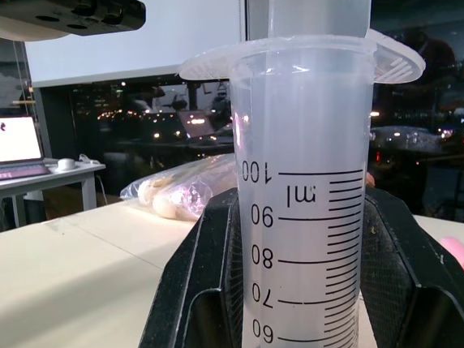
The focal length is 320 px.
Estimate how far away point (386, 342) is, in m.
0.068
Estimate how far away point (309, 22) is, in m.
0.068
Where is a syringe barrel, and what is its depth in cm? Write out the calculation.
Location: (298, 13)
Opposite edges: (269, 15), (369, 15)
Span in pixels = 369 - 269 = 100 px
Real span ≈ 2.2 cm
Distance = focal length * real span / span in pixels = 320 * 2.2 / 100 = 7.0 cm
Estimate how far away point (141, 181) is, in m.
0.620
